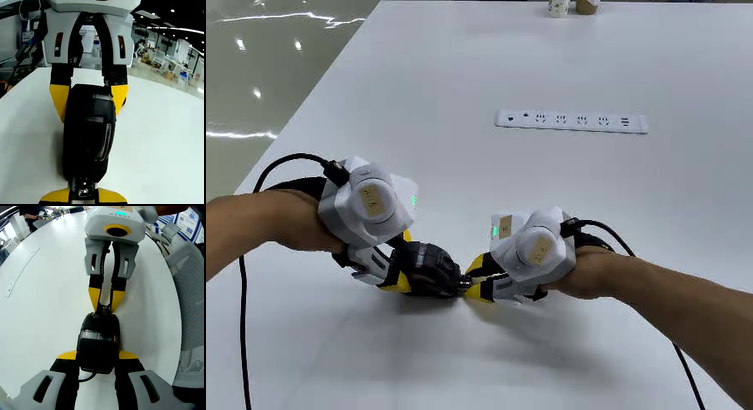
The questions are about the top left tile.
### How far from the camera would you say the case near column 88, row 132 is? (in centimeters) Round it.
Around 10 centimeters.

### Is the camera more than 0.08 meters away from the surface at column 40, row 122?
Yes.

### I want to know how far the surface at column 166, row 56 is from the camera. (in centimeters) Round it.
Around 423 centimeters.

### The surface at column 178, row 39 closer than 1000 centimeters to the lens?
Yes.

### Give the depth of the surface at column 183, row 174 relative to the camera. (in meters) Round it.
Around 0.15 meters.

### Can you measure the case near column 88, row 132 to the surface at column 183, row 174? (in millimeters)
Around 176 millimeters.

